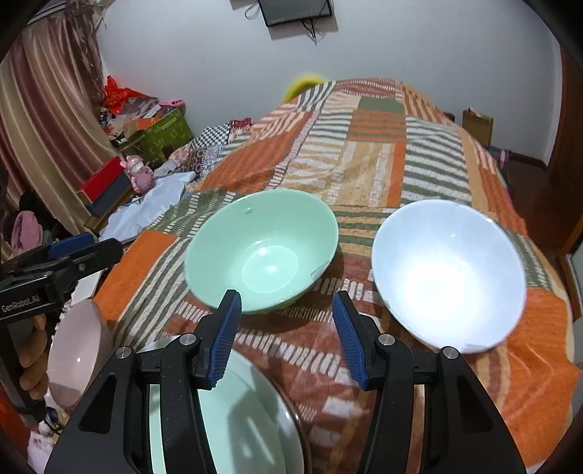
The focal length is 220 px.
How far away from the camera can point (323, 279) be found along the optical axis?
20.4 cm

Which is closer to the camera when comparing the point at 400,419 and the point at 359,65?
the point at 400,419

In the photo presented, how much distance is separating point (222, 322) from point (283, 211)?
0.171 metres

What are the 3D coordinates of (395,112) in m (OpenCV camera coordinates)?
(0.247, -0.291, 0.400)

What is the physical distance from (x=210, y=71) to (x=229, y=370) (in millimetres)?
1727

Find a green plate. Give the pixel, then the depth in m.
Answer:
(237, 419), 0.119 m

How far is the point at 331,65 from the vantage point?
3.432ft

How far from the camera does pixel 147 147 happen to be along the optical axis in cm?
122.3

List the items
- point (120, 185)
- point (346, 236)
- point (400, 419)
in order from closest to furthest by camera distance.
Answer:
1. point (400, 419)
2. point (346, 236)
3. point (120, 185)

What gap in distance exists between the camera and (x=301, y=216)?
0.229 meters

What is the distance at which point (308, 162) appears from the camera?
1.214 feet

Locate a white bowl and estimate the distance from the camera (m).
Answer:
[448,274], 0.172 m

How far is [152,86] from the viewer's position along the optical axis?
128.6 centimetres

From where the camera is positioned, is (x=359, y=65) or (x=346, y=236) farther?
(x=359, y=65)

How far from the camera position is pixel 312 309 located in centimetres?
18.4

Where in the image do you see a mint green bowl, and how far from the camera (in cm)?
[262,255], 24.6 cm

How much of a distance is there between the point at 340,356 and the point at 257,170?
0.325m

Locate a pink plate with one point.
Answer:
(73, 350)

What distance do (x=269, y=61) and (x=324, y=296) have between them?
1.508 m

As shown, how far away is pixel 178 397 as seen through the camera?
4.8 cm

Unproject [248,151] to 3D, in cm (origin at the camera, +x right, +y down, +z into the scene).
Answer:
(-7.6, -18.8, 43.6)
